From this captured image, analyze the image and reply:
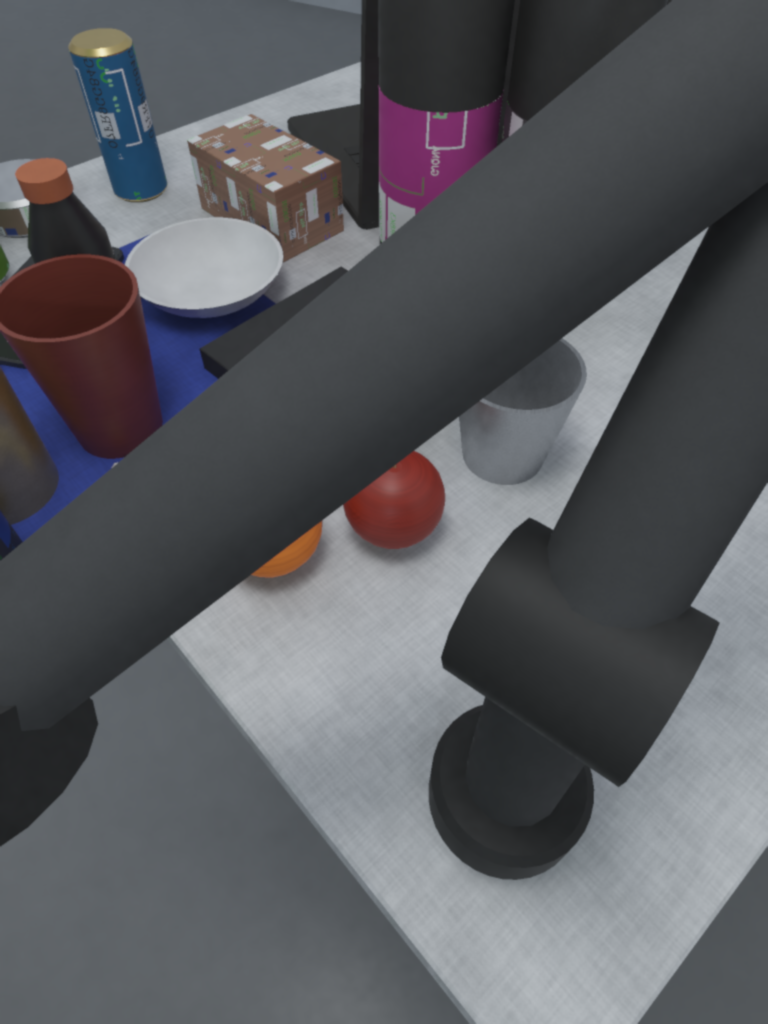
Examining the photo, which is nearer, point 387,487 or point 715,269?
point 715,269

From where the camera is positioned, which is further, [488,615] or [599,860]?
[599,860]

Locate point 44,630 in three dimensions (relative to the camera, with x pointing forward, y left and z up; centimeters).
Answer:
(17.5, 8.3, -2.9)

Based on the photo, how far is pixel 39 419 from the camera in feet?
1.693

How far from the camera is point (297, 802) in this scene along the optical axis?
375mm

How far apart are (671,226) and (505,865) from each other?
0.879 ft

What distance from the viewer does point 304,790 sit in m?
0.361

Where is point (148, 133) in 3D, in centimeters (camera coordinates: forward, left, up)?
(65.7, 21.7, 34.9)

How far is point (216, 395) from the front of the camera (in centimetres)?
16.8

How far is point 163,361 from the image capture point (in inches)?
21.82

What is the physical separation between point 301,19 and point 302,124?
324.4 centimetres

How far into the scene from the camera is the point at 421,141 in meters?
0.493

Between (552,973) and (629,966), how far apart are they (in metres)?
0.035

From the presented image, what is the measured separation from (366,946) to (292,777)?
0.904m

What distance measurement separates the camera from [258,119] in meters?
0.660

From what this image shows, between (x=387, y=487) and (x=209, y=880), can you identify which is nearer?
(x=387, y=487)

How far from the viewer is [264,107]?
0.822 m

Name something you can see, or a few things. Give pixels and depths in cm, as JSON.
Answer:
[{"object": "can", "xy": [119, 113], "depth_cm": 62.9}, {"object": "cup", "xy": [93, 362], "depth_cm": 41.7}]
